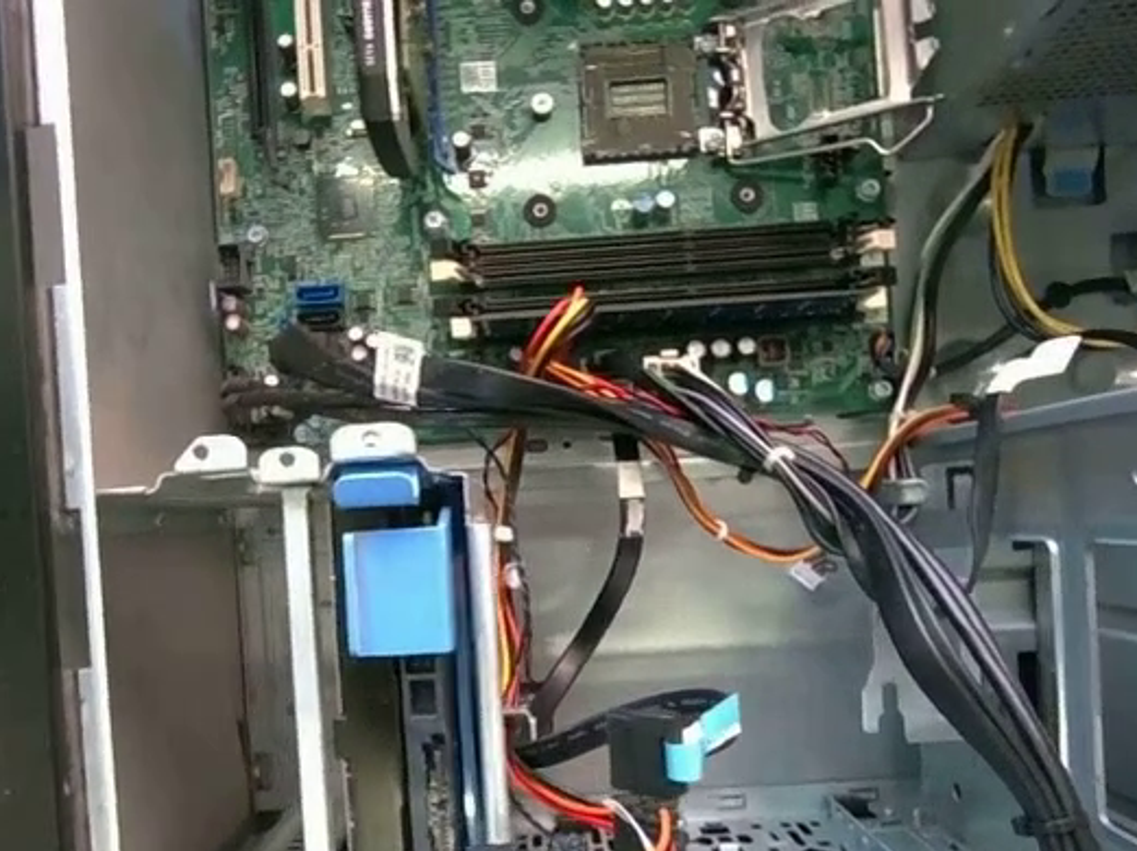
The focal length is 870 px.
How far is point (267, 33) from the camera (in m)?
0.315
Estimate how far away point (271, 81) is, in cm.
31.7
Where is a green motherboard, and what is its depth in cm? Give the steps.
Location: (570, 164)
Endpoints: (217, 207), (889, 207)
Size in pixels = 889 - 217 = 672 px
Physical size: about 24.5 cm
Depth = focal length * physical size / size in pixels = 870 * 24.5 / 672 = 31.7 cm
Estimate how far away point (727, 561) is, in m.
0.331
